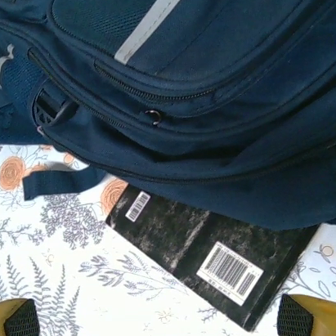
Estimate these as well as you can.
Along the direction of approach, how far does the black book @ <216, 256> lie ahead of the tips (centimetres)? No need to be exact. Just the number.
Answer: 12
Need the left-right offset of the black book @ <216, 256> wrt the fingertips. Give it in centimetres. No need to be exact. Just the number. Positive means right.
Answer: 5
